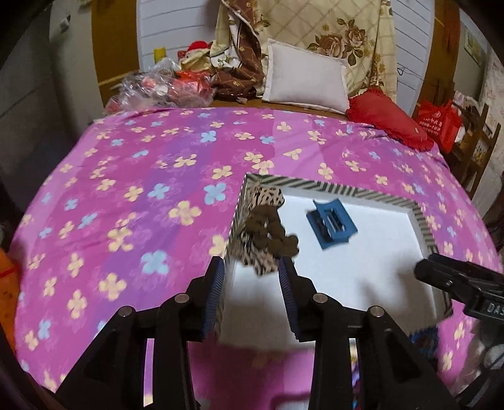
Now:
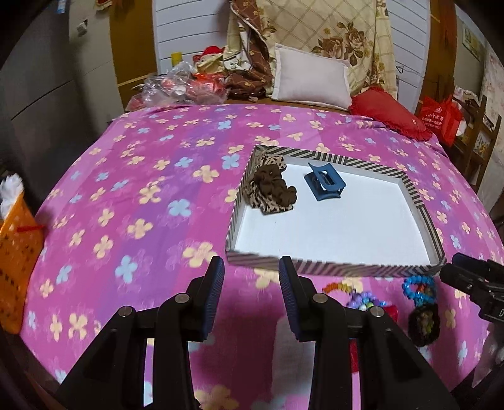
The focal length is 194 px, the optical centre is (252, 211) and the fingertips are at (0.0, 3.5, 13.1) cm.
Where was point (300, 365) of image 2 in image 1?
out of view
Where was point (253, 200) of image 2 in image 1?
[245, 256]
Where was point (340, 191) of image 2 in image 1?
[349, 238]
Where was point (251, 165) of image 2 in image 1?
[241, 203]
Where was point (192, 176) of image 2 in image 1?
[168, 216]
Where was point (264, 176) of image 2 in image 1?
[259, 230]
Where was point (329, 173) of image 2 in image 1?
[336, 213]
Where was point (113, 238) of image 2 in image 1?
[86, 296]
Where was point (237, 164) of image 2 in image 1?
[223, 197]
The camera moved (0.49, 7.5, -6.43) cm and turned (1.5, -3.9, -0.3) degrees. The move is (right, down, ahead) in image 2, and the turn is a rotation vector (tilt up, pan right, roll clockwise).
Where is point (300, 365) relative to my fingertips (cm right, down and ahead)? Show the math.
In image 1: out of view, so can't triangulate
Estimated depth ~ 12.6 cm
Right of the camera ~ 4.2 cm
Down from the camera ~ 13.3 cm
Offset = (right, down, depth) - fingertips = (4.2, 13.3, 12.6) - (0.0, 3.5, 13.1) = (4.2, 9.8, -0.5) cm
Is that point where the fingertips would close? no
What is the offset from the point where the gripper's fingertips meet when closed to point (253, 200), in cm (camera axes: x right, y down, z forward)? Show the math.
In image 1: (245, 256)
Lens distortion: small
With the camera's turn undone = (245, 256) rotated by (-1.5, 3.9, 0.3) degrees = (258, 261)
Disparity in y = 261 - 200 = 61 px
Pixels from centre = 261 - 211 = 50 px
Depth = (focal length * move down - pixels from centre * move ahead) / disparity = (194 * 7.5 - 50 * (-6.43)) / 61 = (1455 - (-321.5)) / 61 = 1776.5 / 61 = 29.1 cm
Right of the camera = (x - centre x) * depth / focal length = (253 - 252) * 29.1 / 194 = 0.1 cm
Down from the camera = (y - centre y) * depth / focal length = (200 - 211) * 29.1 / 194 = -1.7 cm
Offset = (right, down, depth) - fingertips = (0.1, -1.7, 29.1) - (0.0, 3.5, 13.1) = (0.1, -5.2, 16.0) cm
Is that point where the fingertips would close? no
